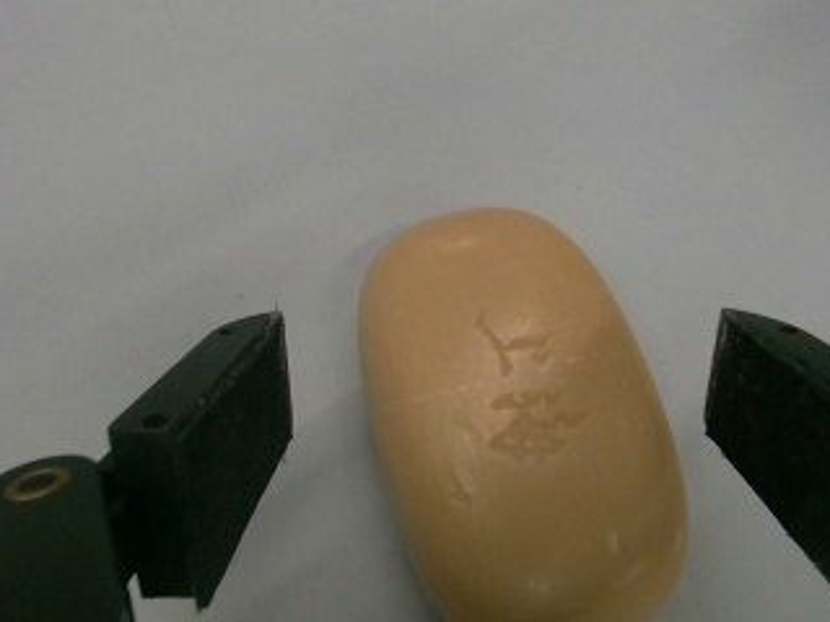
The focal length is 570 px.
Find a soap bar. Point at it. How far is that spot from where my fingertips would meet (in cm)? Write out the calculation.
Where the fingertips would meet: at (489, 348), depth ≈ 11.4 cm
Soap bar: at (522, 431), depth ≈ 10.3 cm
Ahead = object depth − fingertip depth = 10.3 − 11.4 = -1.1 cm
Right of the fingertips ≈ 0.5 cm
Down from the fingertips ≈ 1.4 cm
Straight-line distance = √(ahead² + right² + down²) = √((-1.1)² + 0.5² + 1.4²) = 1.8 cm
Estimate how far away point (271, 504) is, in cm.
12.0
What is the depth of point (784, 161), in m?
0.16
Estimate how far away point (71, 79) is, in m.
0.17
